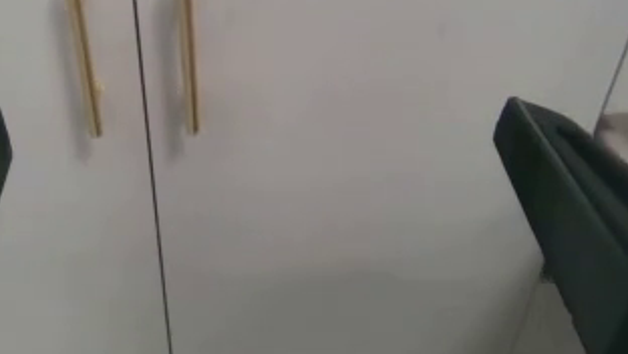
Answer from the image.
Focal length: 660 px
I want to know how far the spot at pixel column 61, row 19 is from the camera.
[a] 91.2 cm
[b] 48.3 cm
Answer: [b] 48.3 cm
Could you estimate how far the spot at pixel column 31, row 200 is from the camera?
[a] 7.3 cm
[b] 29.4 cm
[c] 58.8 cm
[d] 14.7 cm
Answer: [c] 58.8 cm
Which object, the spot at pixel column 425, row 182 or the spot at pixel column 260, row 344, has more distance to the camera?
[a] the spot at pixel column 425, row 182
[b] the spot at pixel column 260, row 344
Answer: [b] the spot at pixel column 260, row 344
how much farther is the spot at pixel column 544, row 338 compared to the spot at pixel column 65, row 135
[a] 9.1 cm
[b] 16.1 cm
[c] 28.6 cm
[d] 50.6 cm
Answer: [c] 28.6 cm
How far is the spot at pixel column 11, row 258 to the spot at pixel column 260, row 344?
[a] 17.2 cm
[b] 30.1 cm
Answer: [b] 30.1 cm
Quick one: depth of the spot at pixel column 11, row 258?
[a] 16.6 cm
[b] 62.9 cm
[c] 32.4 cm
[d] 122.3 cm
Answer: [b] 62.9 cm
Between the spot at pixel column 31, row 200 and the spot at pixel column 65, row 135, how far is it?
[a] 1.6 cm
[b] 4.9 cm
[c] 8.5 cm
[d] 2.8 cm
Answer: [c] 8.5 cm
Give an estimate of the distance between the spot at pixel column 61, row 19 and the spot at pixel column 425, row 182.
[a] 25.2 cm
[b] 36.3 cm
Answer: [b] 36.3 cm
